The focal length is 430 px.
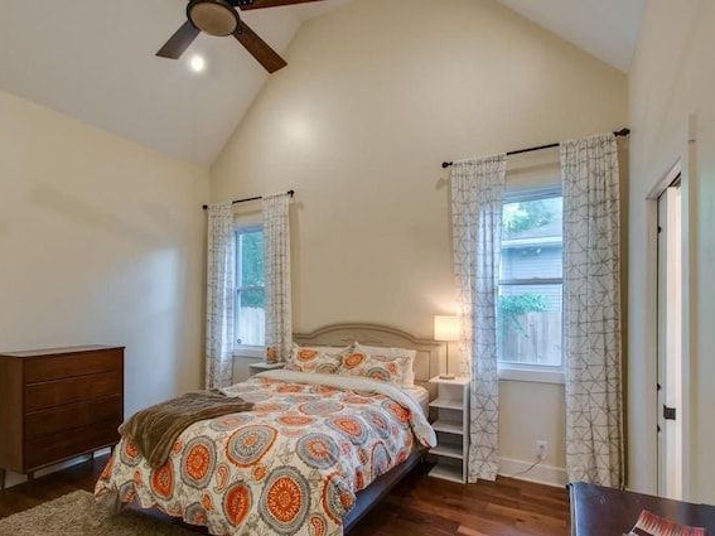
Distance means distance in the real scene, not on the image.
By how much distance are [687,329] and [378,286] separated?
2.83 m

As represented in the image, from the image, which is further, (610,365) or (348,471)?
(610,365)

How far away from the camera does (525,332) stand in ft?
11.6

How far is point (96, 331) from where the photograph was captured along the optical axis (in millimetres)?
4117

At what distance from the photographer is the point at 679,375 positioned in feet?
7.04

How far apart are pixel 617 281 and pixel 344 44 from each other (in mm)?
3410

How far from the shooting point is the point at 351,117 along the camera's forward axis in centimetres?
438

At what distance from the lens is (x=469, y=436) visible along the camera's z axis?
346 centimetres

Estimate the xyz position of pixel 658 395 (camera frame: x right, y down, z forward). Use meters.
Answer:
(1.64, 0.69, 2.33)

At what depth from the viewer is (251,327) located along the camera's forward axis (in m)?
5.13

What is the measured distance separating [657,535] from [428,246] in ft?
9.81

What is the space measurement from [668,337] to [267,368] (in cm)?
342

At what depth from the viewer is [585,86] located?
3291mm

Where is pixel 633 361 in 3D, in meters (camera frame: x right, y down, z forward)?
(1.80, 0.61, 2.79)

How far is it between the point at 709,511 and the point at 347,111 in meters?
4.09

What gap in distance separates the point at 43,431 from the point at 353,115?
3.82 metres

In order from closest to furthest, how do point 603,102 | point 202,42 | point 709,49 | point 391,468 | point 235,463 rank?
1. point 709,49
2. point 235,463
3. point 391,468
4. point 603,102
5. point 202,42

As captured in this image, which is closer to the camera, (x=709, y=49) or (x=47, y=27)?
(x=709, y=49)

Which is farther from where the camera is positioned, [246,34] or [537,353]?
[537,353]

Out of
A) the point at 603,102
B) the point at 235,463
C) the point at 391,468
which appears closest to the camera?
the point at 235,463

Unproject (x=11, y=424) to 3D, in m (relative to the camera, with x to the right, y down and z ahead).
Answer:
(-2.60, 1.18, 3.24)

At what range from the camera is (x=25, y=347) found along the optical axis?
3.57m

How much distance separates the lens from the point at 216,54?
4331 mm
